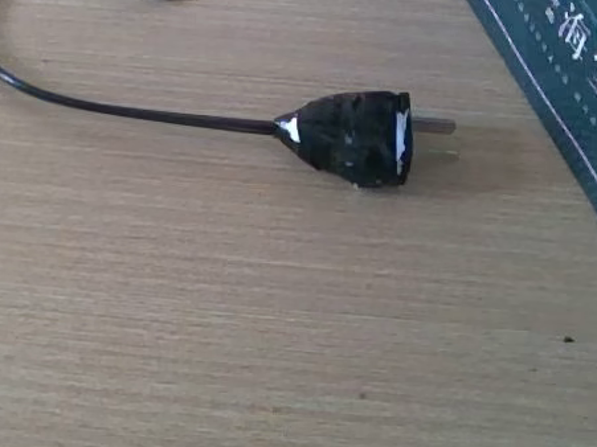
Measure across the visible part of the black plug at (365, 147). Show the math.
Actual span ≈ 3.2 cm
Endpoints: (365, 91), (365, 187)
Span in the image = 187 - 91 = 96 px
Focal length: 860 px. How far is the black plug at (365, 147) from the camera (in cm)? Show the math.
Distance from the camera = focal length × actual span / span in the image = 860 × 3.2 / 96 = 28.7 cm
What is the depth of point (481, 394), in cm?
23.7
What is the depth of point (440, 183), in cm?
28.9
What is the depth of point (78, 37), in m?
0.339
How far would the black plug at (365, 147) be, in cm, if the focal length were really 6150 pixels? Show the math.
Distance from the camera = focal length × actual span / span in the image = 6150 × 3.2 / 96 = 205.0 cm
